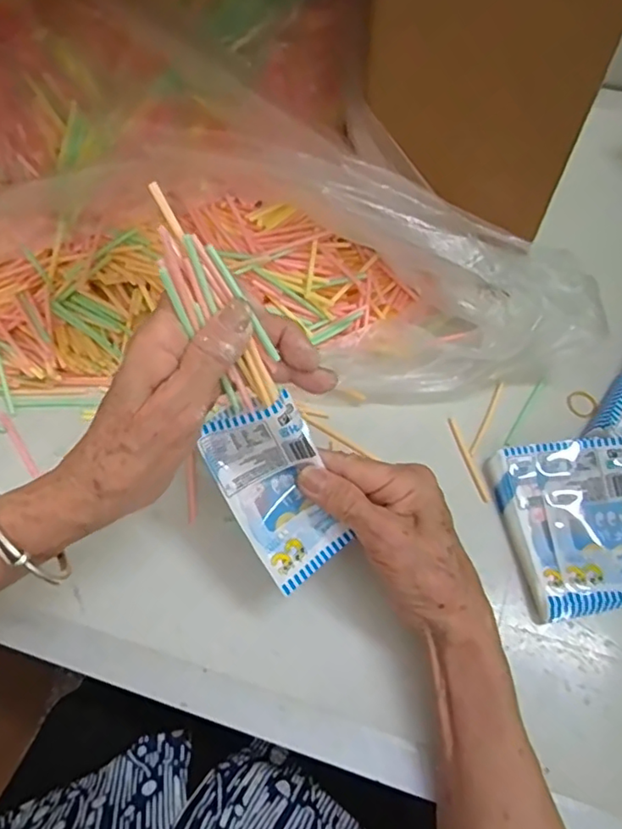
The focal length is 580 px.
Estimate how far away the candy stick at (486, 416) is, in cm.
41.8
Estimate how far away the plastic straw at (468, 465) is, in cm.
40.6
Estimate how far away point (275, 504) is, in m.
0.303
